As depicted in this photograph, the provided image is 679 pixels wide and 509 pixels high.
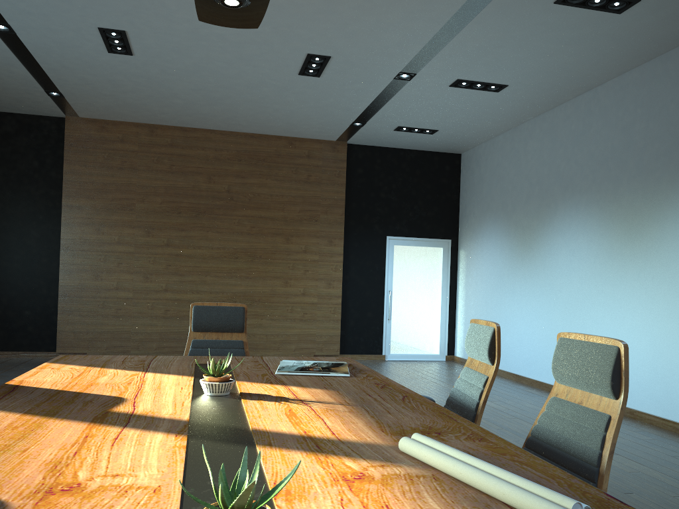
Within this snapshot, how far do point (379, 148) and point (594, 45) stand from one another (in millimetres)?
4788

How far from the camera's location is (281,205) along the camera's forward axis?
9.70 meters

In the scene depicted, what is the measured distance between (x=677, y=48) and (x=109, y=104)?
7.01 meters

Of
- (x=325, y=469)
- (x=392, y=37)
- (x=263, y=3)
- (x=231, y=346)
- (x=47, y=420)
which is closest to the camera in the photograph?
(x=325, y=469)

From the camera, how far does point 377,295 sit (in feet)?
33.4

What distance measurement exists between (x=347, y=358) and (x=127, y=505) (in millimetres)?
2647

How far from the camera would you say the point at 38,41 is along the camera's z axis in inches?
242

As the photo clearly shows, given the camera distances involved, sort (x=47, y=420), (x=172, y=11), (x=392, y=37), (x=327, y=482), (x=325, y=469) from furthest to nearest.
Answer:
(x=392, y=37) → (x=172, y=11) → (x=47, y=420) → (x=325, y=469) → (x=327, y=482)

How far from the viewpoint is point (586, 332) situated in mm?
6917

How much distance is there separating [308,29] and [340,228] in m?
4.58

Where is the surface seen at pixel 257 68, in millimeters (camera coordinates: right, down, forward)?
(-933, -2430, 6696)

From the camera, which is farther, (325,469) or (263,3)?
(263,3)

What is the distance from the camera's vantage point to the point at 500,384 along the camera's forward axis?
8.02m

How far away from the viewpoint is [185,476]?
4.71ft

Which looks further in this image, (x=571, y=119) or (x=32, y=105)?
(x=32, y=105)

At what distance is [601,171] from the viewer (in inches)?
266

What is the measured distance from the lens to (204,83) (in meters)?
7.25

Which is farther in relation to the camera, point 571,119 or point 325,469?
point 571,119

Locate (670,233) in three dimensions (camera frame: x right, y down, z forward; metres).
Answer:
(3.22, -0.47, 5.72)

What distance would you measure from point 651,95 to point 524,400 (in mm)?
3573

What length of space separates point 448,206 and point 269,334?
3.89 metres

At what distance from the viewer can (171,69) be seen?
683 centimetres

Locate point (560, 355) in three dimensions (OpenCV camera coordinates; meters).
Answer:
(0.87, 0.29, 2.30)
